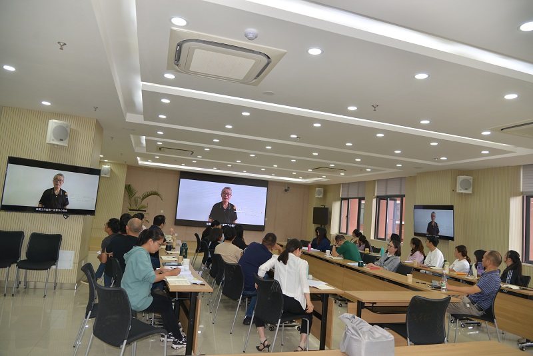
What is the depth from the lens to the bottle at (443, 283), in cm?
431.8
